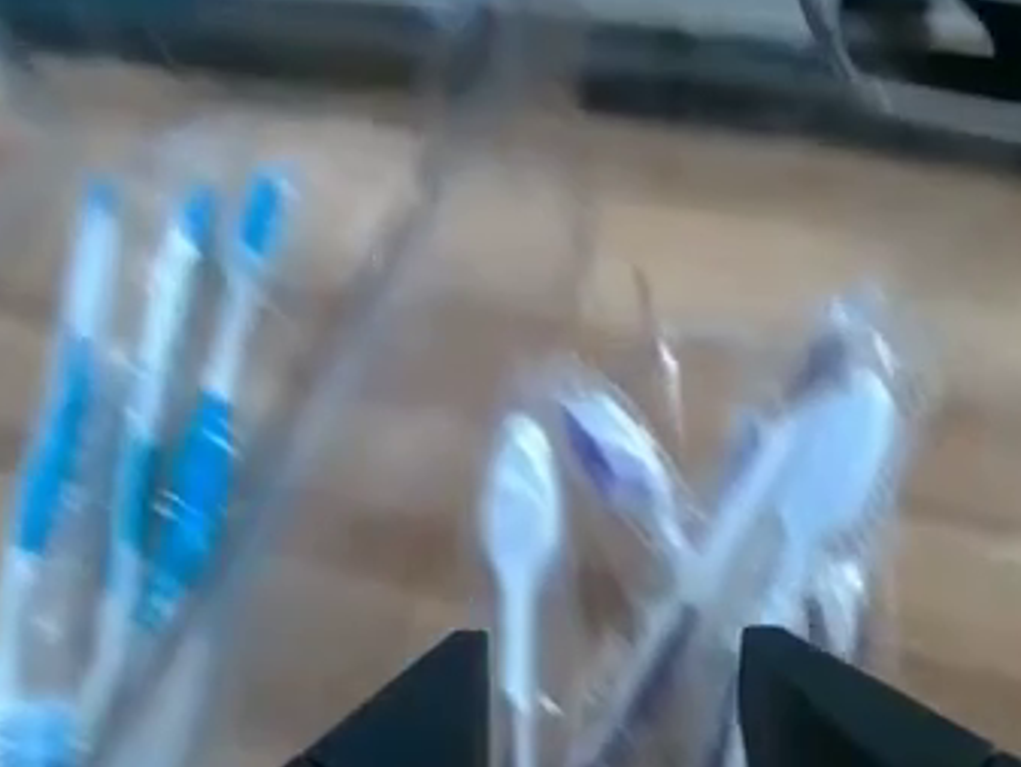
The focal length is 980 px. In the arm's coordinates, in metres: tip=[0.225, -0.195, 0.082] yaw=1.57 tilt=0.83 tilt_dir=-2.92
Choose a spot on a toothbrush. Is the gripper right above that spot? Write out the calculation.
Toothbrush: pixel (522, 519)
Where the gripper would land: (687, 754)
Offset right in the picture ≈ -0.030 m
Offset up in the picture ≈ 0.048 m
Picture right, in the arm's axes = (cos(yaw), sin(yaw)) = (cos(1.57), sin(1.57)) = (0.001, 1.000)
Picture up, in the arm's axes = (-sin(yaw), cos(yaw)) = (-1.000, 0.001)
Move = offset right × picture right + offset up × picture up = -0.030 × (0.001, 1.000) + 0.048 × (-1.000, 0.001) = (-0.048, -0.030) m
New position = tip + move = (0.225, -0.195) + (-0.048, -0.030) = (0.177, -0.225) m
Length of the move = √((-0.048)² + (-0.030)²) = 0.057 m
Lined up (within 0.02 m)? 0.057 ≥ 0.02, so no
